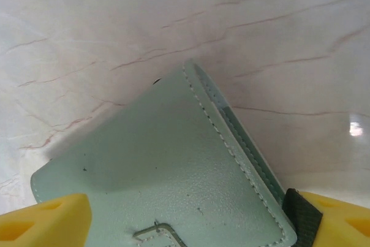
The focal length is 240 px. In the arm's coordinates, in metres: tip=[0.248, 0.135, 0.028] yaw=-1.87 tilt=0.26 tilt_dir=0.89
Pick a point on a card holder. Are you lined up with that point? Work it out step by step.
Card holder: at (168, 169)
Going straight down, the gripper lands at: (187, 205)
Offset right in the image ~ -0.007 m
Offset up in the image ~ 0.016 m
Image right, in the arm's axes = (cos(yaw), sin(yaw)) = (cos(-1.87), sin(-1.87)) = (-0.295, -0.956)
Image up, in the arm's axes = (-sin(yaw), cos(yaw)) = (0.956, -0.295)
Move = offset right * image right + offset up * image up = -0.007 * (-0.295, -0.956) + 0.016 * (0.956, -0.295) = (0.017, 0.002) m
Target = tip + move = (0.248, 0.135) + (0.017, 0.002) = (0.265, 0.137) m
Length of the move = sqrt(0.017**2 + 0.002**2) = 0.017 m
Lined up (within 0.02 m)? 0.017 < 0.02, so yes
